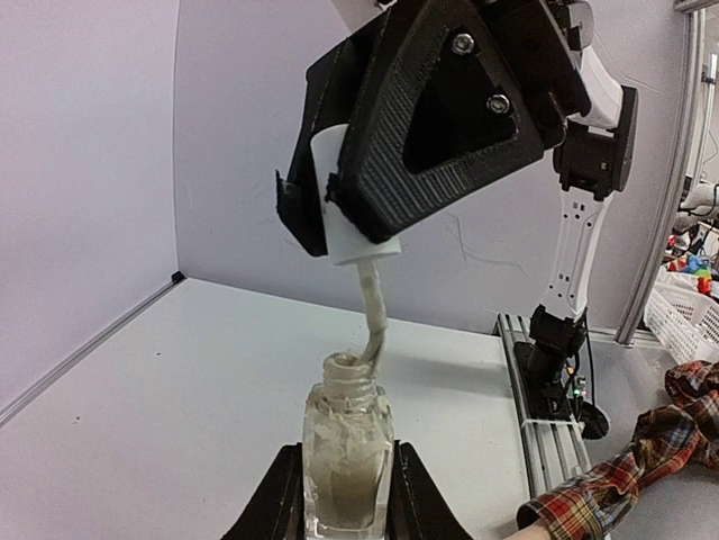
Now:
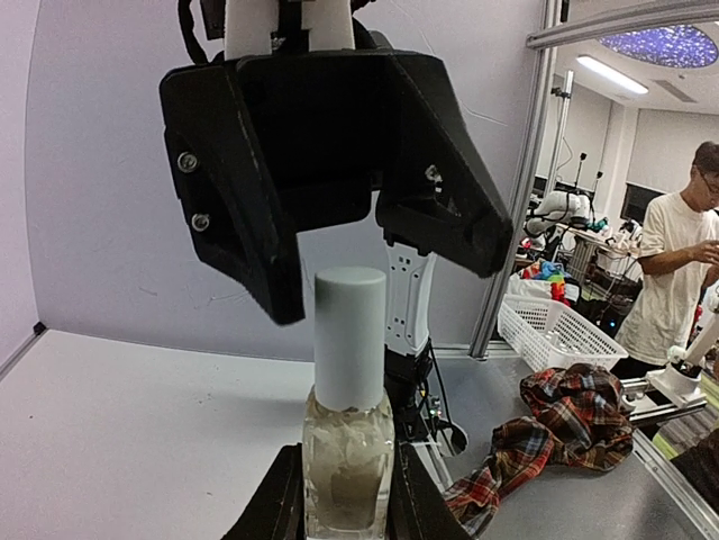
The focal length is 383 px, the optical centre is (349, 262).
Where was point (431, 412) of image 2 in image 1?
[576, 392]
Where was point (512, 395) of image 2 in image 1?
[656, 386]
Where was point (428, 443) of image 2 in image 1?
[570, 423]
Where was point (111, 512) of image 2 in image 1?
[226, 452]
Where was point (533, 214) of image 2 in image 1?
[680, 207]
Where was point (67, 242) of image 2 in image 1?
[214, 193]
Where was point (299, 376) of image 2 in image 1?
[443, 341]
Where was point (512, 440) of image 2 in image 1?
[658, 428]
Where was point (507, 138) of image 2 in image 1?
[662, 106]
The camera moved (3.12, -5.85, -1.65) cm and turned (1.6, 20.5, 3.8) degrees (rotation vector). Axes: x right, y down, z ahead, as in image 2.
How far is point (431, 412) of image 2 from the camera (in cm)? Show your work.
Same point in image 1: (576, 392)
Lens distortion: too large to triangulate
Depth ≈ 63.7 cm
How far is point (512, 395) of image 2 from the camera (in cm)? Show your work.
Same point in image 1: (656, 386)
Lens distortion: too large to triangulate
Depth ≈ 73.3 cm
